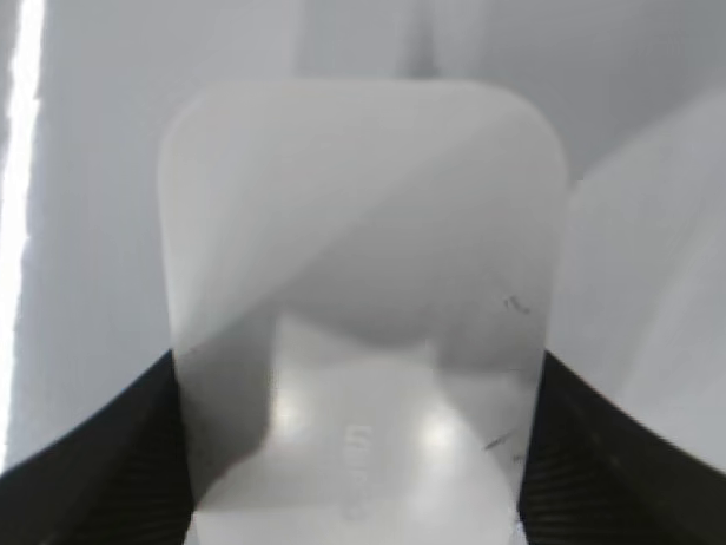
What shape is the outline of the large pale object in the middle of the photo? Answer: It is a rectangle with rounded corners.
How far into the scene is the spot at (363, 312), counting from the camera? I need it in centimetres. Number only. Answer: 9.3
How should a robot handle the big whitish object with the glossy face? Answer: Hold it gently but firmly by its sides, so it doesn't slip and its glossy face isn't scratched.
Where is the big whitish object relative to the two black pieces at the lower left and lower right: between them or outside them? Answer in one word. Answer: Between
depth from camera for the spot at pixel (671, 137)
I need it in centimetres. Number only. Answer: 14.5
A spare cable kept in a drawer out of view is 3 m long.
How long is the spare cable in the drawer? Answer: The spare cable is 3 m long.
